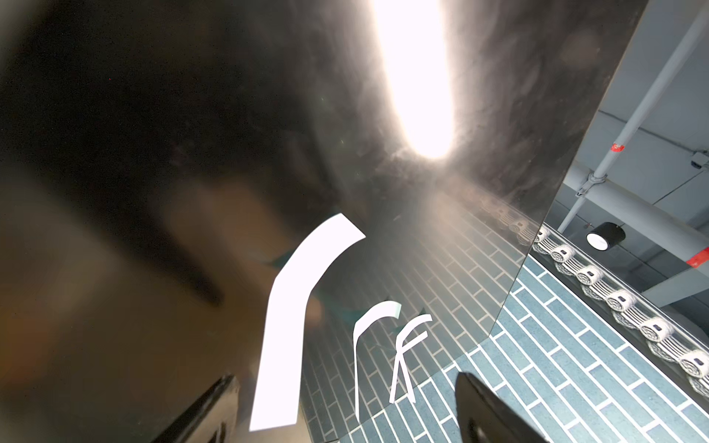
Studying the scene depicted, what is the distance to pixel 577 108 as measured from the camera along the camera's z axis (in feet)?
0.359

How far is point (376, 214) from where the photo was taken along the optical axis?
0.314 feet

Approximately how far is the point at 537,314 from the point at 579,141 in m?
0.709

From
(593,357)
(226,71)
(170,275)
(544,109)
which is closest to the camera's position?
(226,71)

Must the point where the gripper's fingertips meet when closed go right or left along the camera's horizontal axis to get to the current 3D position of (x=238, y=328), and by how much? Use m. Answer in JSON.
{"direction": "left", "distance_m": 0.045}

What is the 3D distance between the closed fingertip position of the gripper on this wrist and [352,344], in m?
0.081

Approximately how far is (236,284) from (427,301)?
14.2 centimetres

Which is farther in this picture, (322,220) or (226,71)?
(322,220)

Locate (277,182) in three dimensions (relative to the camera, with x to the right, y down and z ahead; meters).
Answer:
(-0.019, -0.014, 0.068)

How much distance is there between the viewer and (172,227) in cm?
6.3

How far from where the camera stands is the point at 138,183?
0.054 m

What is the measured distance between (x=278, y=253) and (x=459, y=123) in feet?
0.246

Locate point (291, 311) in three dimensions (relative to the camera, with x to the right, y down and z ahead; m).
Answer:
(-0.025, 0.032, 0.112)

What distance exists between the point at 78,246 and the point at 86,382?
5.9 cm

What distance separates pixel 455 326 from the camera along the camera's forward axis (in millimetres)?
277

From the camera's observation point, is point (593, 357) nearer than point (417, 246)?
No

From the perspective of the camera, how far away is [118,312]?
7.2 centimetres

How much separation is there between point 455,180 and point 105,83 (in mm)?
106

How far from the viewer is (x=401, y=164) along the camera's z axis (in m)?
0.085

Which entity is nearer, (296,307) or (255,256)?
(255,256)

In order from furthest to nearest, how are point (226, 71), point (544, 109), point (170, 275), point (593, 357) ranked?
point (593, 357), point (544, 109), point (170, 275), point (226, 71)

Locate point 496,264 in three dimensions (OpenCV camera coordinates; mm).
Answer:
(120, 21, 198)

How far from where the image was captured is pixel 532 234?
0.190m

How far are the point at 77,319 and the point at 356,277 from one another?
0.094 m

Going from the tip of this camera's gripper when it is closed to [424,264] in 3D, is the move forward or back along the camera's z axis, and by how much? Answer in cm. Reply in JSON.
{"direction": "forward", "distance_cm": 4.8}

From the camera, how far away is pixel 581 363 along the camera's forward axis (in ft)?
1.958

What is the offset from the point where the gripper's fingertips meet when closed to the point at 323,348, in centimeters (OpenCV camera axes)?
(-1.5, 1.5, 6.0)
